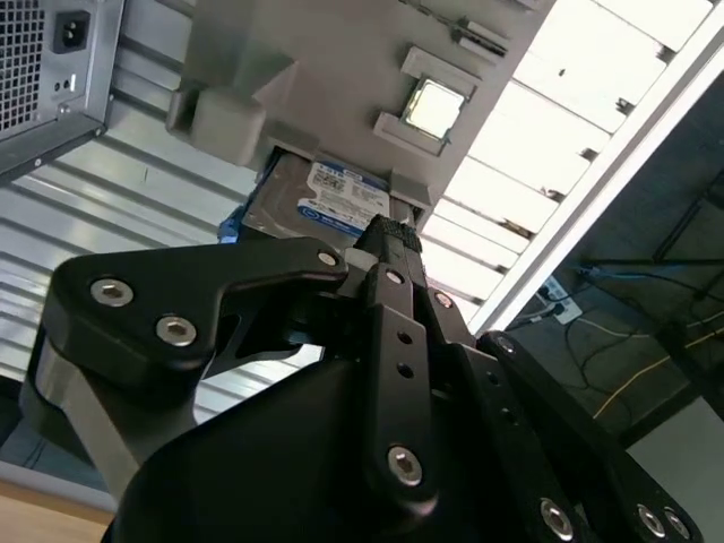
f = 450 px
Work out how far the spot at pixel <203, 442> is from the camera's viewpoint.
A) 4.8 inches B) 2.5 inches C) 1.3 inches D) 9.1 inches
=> B) 2.5 inches
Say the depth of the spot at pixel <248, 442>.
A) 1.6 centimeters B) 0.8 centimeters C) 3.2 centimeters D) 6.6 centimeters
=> D) 6.6 centimeters
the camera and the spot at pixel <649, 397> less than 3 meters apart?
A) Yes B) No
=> A) Yes
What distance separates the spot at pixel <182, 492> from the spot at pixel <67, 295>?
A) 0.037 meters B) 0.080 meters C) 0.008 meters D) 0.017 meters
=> A) 0.037 meters
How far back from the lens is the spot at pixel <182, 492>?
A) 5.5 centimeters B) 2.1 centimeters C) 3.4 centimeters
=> A) 5.5 centimeters
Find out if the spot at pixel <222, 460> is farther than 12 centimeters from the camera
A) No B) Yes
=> A) No
